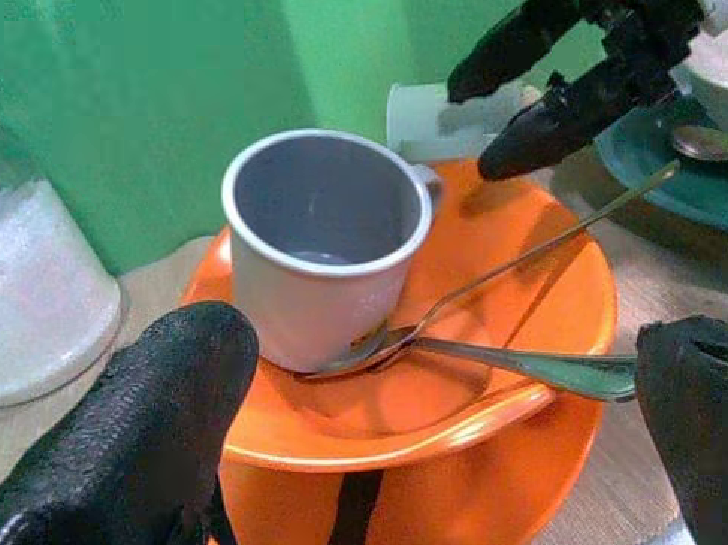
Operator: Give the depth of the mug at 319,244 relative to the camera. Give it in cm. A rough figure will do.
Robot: Looks like 29 centimetres.
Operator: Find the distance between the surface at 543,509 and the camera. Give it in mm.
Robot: Roughly 212 millimetres from the viewpoint.
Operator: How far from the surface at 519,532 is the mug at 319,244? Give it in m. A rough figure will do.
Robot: 0.15 metres or so.
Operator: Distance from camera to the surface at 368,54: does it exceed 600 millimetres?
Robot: no
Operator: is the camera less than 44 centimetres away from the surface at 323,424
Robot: yes
